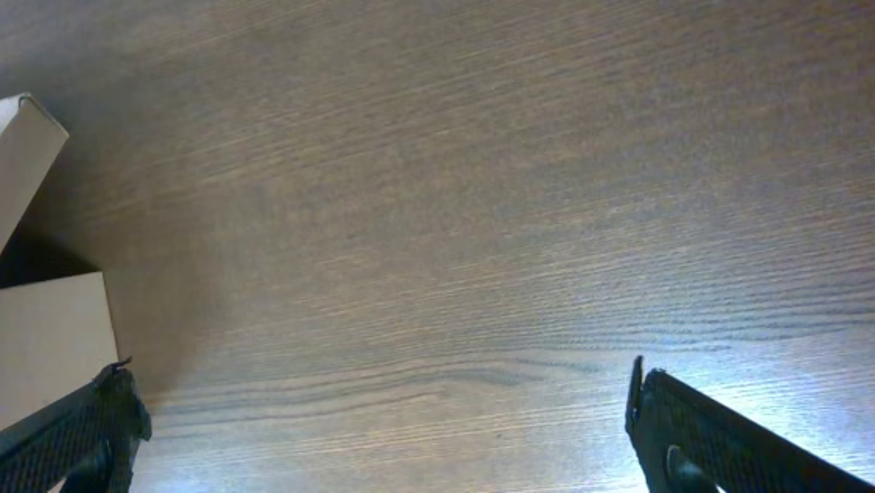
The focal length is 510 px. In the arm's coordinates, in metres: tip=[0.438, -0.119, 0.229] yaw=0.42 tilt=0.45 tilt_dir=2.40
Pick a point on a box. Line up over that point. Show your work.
Box: at (30, 330)
Where the gripper would land: (462, 259)
Error right in the picture ≈ -0.265 m
Error up in the picture ≈ -0.045 m
Picture right, in the arm's axes = (cos(yaw), sin(yaw)) = (cos(0.42), sin(0.42)) = (0.913, 0.408)
Picture up, in the arm's axes = (-sin(yaw), cos(yaw)) = (-0.408, 0.913)
Move = error right · picture right + error up · picture up = -0.265 · (0.913, 0.408) + (-0.045) · (-0.408, 0.913) = (-0.224, -0.149) m
Goal = tip + move = (0.438, -0.119) + (-0.224, -0.149) = (0.214, -0.268) m
Distance to move = √((-0.224)² + (-0.149)²) = 0.269 m
Lined up before the move (within 0.02 m)? 0.269 ≥ 0.02, so no
